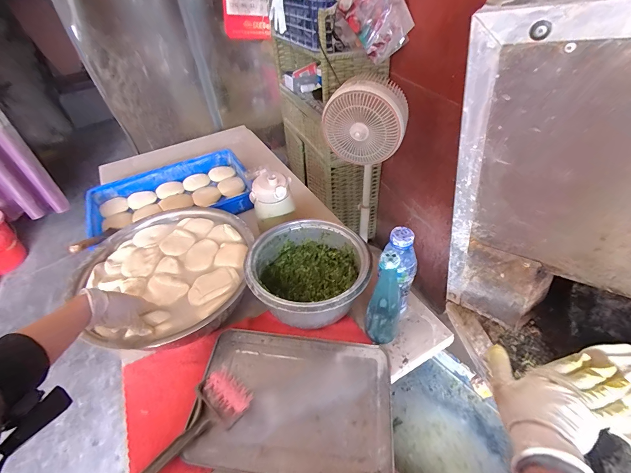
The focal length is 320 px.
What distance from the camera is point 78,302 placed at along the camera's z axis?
1.570 feet

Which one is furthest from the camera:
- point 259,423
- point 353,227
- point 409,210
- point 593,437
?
point 353,227

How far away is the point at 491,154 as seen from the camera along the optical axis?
350 mm

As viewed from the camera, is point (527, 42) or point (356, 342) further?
point (356, 342)

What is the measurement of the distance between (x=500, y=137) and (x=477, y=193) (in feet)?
0.266

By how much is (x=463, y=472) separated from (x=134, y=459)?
671 mm

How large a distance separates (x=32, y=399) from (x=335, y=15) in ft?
3.906

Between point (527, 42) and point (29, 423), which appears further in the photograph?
point (29, 423)

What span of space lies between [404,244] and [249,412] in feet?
1.338

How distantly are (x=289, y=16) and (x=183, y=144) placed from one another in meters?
0.658

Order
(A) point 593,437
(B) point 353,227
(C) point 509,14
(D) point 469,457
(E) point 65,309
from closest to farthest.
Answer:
(C) point 509,14, (A) point 593,437, (E) point 65,309, (D) point 469,457, (B) point 353,227

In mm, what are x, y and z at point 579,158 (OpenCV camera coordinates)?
(255, -75, 308)

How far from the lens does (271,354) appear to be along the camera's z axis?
639 millimetres

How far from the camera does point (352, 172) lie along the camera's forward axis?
1502 millimetres

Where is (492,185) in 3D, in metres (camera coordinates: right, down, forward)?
(0.209, -0.061, 0.375)

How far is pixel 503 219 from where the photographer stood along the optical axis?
404 millimetres

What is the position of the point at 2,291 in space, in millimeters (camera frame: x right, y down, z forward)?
(-1900, 337, 1933)

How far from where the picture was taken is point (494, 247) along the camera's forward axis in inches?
17.45

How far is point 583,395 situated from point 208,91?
1762mm

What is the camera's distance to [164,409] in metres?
0.580

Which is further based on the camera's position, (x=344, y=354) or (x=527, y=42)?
(x=344, y=354)

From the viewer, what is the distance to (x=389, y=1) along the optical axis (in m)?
1.031

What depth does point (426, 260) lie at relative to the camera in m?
1.483
